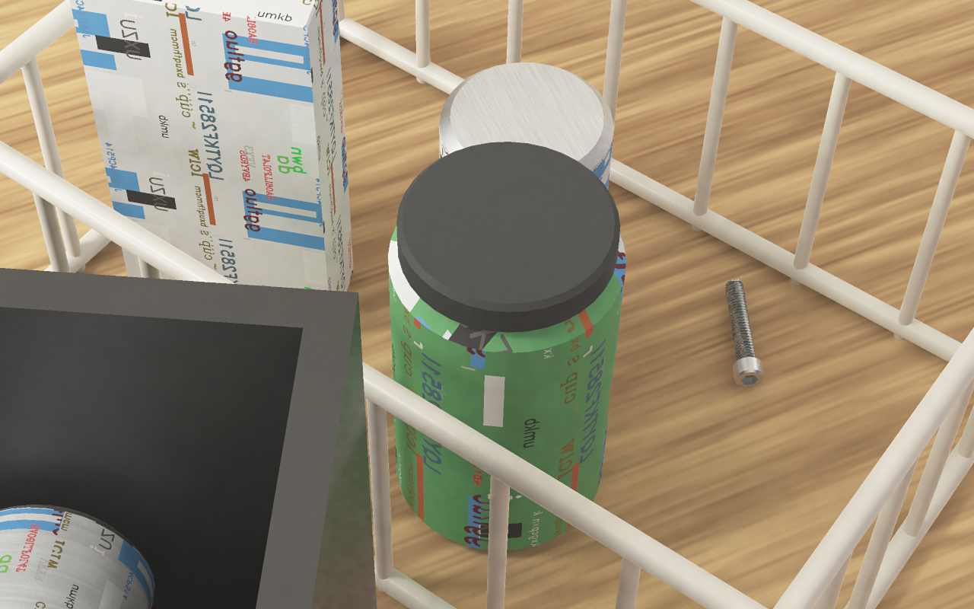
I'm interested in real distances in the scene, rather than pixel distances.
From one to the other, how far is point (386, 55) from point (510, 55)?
0.08m

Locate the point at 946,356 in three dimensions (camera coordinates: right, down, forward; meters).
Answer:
(0.192, 0.022, 0.791)

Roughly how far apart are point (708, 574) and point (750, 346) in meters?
0.23

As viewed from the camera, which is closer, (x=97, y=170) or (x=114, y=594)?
(x=114, y=594)

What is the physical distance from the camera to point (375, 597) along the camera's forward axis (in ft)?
2.19

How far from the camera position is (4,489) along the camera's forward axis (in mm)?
607

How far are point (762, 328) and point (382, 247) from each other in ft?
0.56

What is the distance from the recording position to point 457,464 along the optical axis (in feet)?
2.26

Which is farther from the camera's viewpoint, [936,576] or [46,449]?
[936,576]

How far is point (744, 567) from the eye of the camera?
2.411 feet

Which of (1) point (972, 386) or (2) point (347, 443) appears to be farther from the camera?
(1) point (972, 386)

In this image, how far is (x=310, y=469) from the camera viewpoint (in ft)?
1.64

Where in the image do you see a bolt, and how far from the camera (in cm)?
(743,337), 79.2 cm

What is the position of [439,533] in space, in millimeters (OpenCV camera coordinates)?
(-18, 89, 735)

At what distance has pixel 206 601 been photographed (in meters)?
0.65

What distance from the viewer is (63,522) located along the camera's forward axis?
1.938ft

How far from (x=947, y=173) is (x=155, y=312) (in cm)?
33.5

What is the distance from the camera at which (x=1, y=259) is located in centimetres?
82.4
